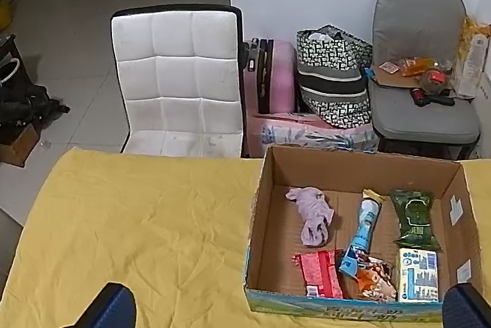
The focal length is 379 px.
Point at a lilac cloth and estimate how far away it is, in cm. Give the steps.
Position in the image: (314, 211)
Endpoints: (304, 188), (324, 245)
Size in pixels = √((324 − 304)² + (245 − 188)²) = 60 px
Physical size ≈ 10.3 cm
Depth = focal length × physical size ÷ size in pixels = 379 × 10.3 ÷ 60 = 65.1 cm
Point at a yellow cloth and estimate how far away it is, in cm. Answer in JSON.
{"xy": [174, 249], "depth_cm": 62.2}
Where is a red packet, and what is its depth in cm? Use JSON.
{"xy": [319, 272], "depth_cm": 56.8}
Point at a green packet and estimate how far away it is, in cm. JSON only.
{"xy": [414, 216], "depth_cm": 61.2}
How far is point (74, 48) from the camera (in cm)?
241.7
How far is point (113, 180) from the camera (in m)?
0.71
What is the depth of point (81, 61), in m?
2.30
